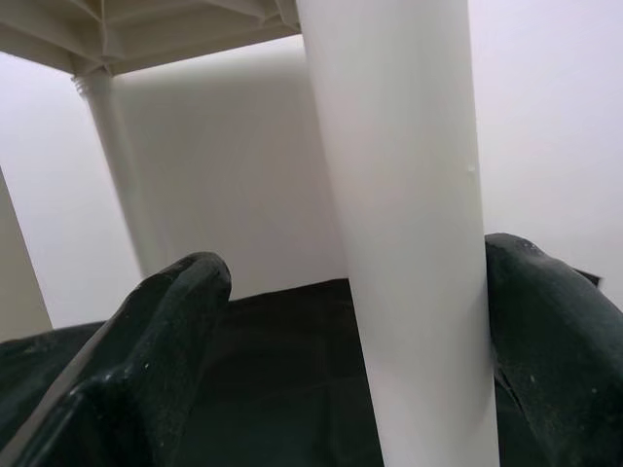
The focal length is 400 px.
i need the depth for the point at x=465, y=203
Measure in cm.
Around 7.6 cm.

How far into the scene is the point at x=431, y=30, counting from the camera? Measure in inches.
Around 2.7 in.

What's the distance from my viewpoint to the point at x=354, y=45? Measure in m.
Around 0.069 m.

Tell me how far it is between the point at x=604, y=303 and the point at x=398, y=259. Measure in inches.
Around 1.3 in.

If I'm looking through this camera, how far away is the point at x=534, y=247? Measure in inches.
Around 3.2 in.

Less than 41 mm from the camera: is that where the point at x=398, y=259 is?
No.

